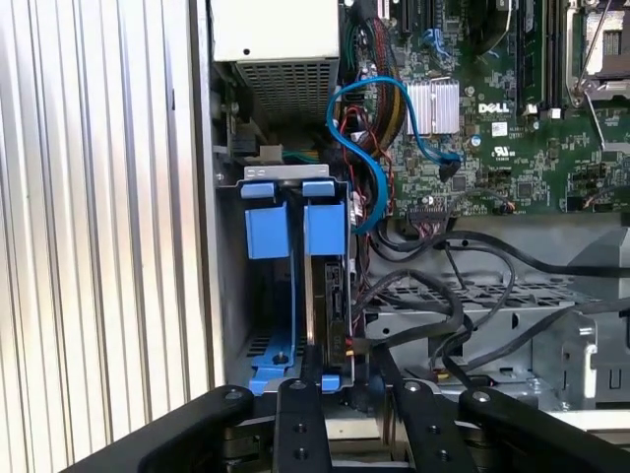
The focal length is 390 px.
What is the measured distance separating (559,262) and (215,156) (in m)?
0.325

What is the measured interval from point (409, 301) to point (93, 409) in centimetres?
31.0

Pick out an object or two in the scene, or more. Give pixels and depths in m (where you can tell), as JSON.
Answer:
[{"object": "blue cable", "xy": [378, 182]}, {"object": "black connector", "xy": [351, 345], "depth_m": 0.207}, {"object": "disk", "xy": [330, 296], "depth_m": 0.212}]

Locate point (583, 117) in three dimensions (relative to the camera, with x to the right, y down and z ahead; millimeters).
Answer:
(234, -108, 335)

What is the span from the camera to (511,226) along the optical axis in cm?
35.5

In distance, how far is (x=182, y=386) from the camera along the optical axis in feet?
1.196

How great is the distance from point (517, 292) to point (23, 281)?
1.442 ft

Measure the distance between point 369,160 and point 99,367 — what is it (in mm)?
315

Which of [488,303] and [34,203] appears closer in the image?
[488,303]

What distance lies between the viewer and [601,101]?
0.334m

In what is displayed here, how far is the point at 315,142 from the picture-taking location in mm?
329

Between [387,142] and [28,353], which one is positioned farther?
[28,353]

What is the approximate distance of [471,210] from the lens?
1.117 ft

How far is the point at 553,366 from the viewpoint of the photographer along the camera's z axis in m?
0.241

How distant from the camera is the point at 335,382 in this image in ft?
0.674

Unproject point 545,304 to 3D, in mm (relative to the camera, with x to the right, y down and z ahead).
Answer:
(166, 45, 278)

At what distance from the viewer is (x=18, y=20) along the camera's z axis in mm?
344

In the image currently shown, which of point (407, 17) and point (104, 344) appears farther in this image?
point (104, 344)
